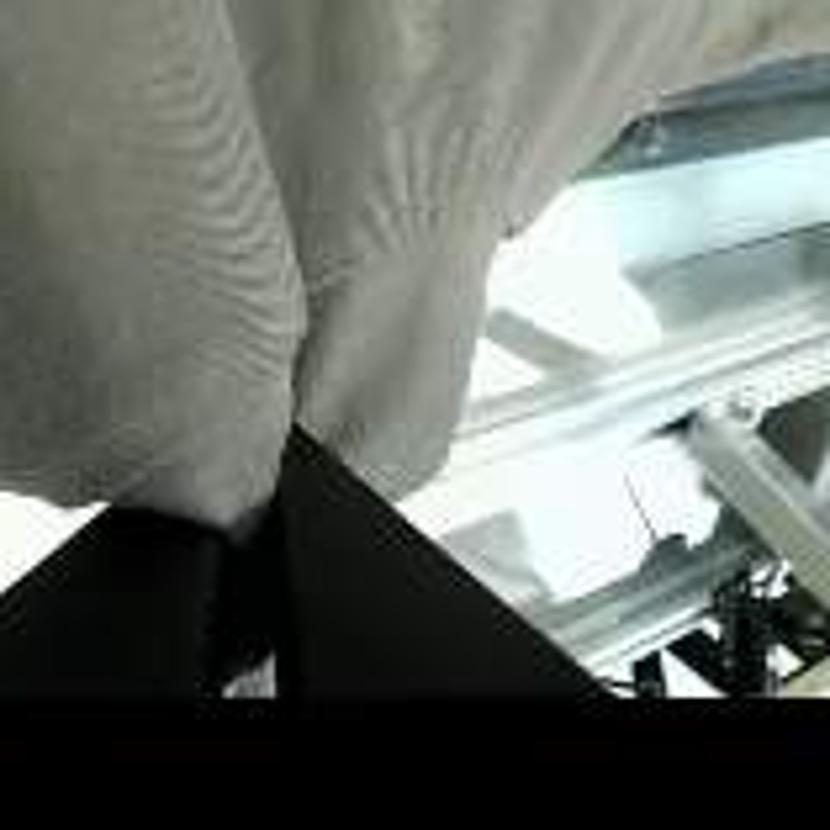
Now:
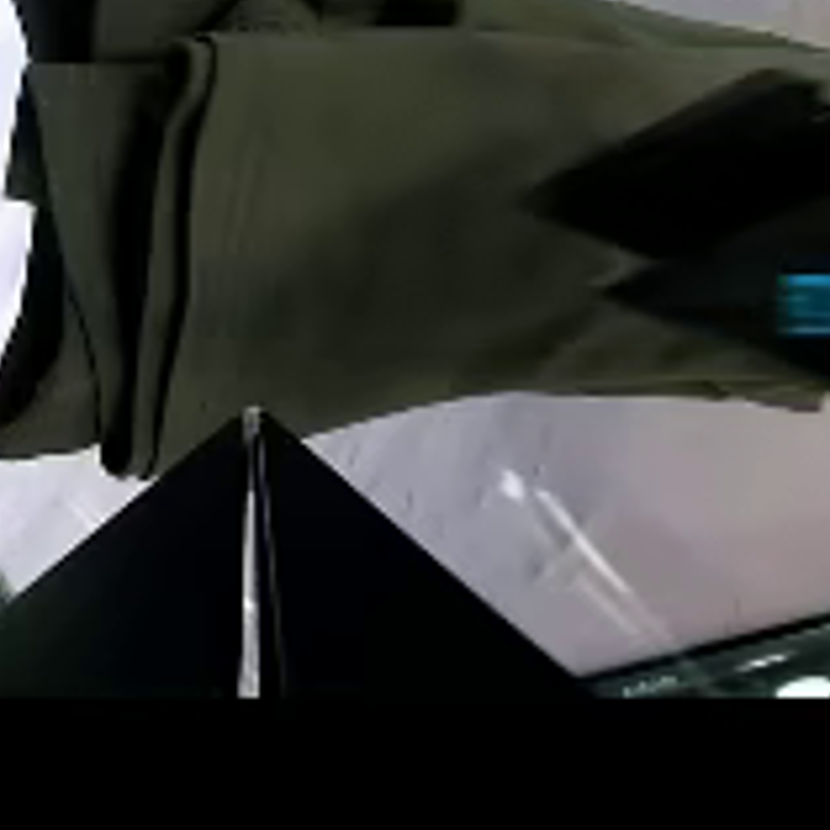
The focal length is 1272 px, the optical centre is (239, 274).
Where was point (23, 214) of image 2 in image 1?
out of view
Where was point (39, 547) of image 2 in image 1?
out of view
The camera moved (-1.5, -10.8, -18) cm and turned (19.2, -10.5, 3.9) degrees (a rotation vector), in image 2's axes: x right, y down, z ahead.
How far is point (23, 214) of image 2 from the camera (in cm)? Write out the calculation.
Match in image 1: out of view, so can't triangulate
Depth ≈ 37.0 cm
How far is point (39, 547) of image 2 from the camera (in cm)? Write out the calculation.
Match in image 1: out of view, so can't triangulate
Depth ≈ 39.0 cm
